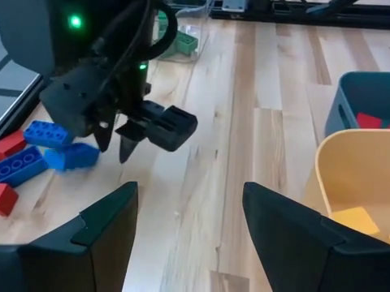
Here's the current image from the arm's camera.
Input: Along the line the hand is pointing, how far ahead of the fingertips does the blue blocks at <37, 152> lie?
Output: 23.6 cm
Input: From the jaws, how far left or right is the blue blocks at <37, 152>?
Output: left 19.0 cm
